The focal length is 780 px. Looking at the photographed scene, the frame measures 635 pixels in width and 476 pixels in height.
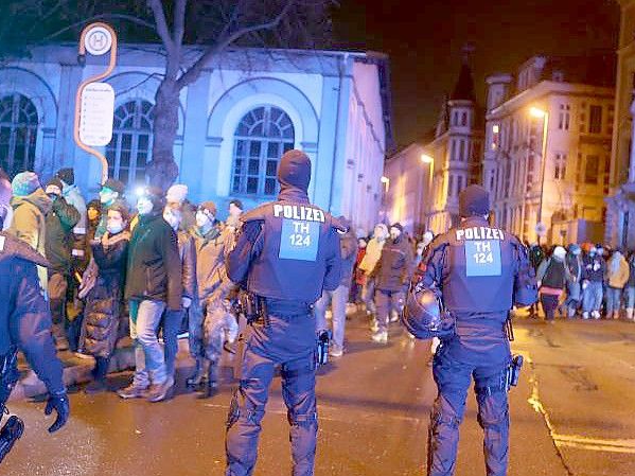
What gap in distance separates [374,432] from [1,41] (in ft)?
69.0

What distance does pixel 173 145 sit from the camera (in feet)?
75.6

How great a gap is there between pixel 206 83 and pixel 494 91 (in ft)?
141

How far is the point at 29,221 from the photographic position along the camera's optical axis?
24.7 ft

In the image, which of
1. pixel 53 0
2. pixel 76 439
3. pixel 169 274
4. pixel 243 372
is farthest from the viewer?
pixel 53 0

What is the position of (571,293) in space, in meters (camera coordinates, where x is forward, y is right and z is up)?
(19.06, 6.23, -1.35)

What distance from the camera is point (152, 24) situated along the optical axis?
73.6ft

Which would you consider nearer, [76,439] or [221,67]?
[76,439]

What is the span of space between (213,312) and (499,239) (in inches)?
150

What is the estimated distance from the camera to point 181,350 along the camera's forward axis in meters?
10.4

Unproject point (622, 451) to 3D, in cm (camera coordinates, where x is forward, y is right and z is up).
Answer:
(676, 265, -185)

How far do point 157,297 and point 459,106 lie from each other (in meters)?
71.7

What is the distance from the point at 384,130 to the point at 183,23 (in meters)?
28.5

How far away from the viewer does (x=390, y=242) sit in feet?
43.4

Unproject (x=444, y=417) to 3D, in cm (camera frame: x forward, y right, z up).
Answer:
(512, 83, -117)

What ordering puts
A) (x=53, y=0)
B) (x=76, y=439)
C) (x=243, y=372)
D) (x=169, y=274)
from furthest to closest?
(x=53, y=0) > (x=169, y=274) > (x=76, y=439) > (x=243, y=372)

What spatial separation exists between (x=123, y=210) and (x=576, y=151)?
150ft

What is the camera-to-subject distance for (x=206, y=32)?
24.2 m

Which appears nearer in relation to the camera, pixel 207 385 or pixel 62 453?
pixel 62 453

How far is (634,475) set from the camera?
6020 mm

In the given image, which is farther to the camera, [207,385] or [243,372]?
[207,385]

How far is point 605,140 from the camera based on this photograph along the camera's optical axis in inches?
1934

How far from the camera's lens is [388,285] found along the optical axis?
12.7m
